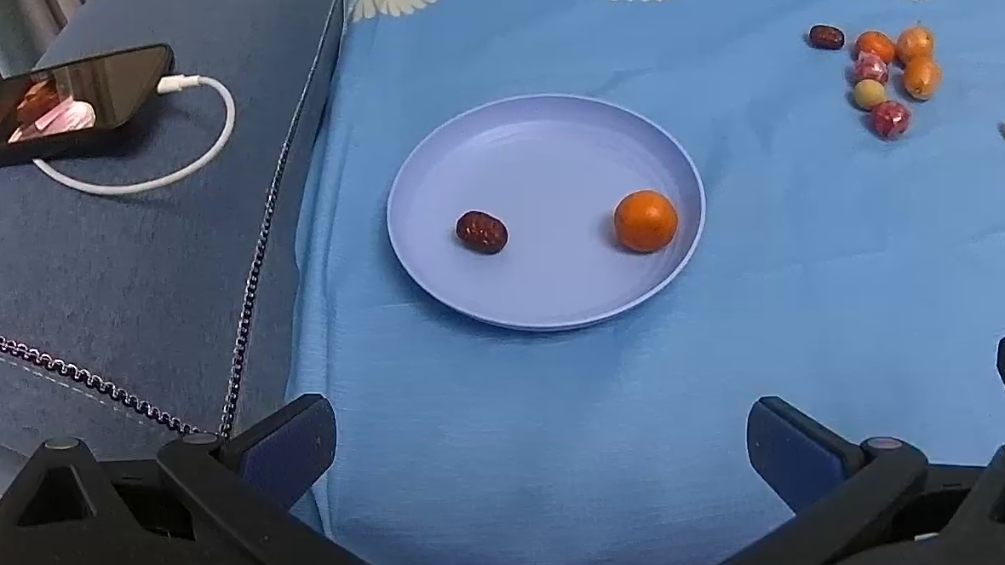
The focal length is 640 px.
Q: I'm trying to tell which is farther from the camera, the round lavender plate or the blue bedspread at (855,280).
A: round lavender plate
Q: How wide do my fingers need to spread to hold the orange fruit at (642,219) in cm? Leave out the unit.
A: 3.8
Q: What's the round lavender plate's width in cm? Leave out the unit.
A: 19.9
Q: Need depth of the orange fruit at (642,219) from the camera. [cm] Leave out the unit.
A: 37.3
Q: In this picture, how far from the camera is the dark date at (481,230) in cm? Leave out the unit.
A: 38.5
